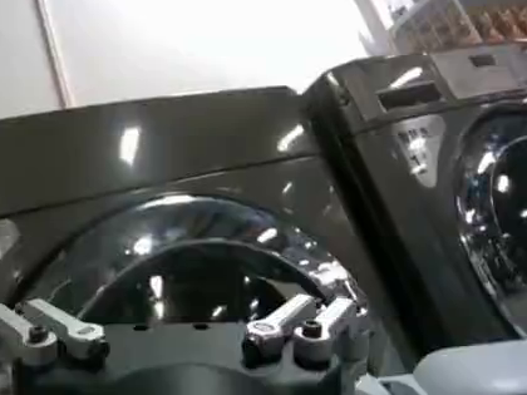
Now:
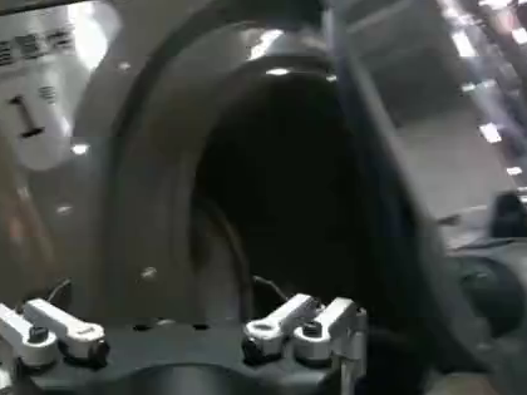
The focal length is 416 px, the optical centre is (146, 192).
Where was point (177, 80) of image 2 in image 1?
[55, 278]
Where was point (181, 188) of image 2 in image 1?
hidden
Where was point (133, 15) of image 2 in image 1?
[28, 229]
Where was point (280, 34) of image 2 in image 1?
[155, 238]
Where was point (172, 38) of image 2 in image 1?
[58, 245]
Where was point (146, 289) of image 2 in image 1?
out of view
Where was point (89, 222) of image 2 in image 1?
out of view
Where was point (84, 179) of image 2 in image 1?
out of view
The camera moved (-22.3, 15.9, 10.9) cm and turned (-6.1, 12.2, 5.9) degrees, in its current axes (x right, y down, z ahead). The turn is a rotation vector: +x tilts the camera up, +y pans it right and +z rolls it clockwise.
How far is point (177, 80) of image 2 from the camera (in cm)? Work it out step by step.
Match in image 1: (55, 278)
Lens distortion: small
Without the rotation = (55, 278) rotated by (6.1, -12.2, -5.9) degrees = (-33, 251)
Parallax in x = -33 - 177 = -210 px
Pixels from centre = -33 - 146 = -179 px
Depth = (focal length × move right - pixels from centre × move ahead) / parallax = (416 × (-22.3) - (-179) × 10.9) / (-210) = (-9276.8 - (-1951.1)) / (-210) = -7325.7 / (-210) = 34.9 cm
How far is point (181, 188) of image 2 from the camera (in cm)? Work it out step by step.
Match in image 1: hidden, so can't triangulate
Depth by eye ≈ 34.0 cm
